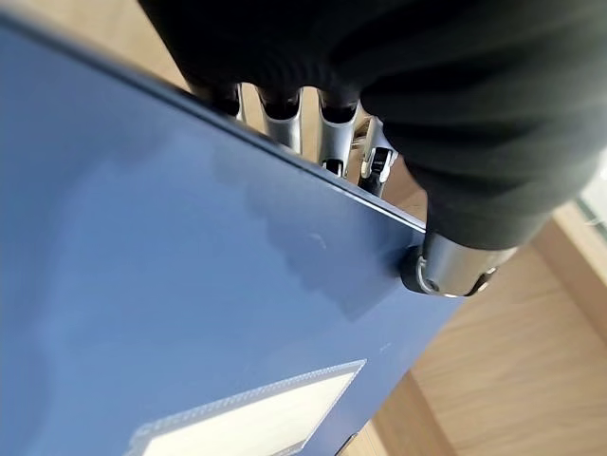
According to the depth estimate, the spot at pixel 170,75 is 273 mm from the camera.
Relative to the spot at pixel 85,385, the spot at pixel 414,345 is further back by 111 mm.
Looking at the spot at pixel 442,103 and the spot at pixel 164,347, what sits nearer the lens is the spot at pixel 442,103.
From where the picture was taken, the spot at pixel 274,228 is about 86 mm away.
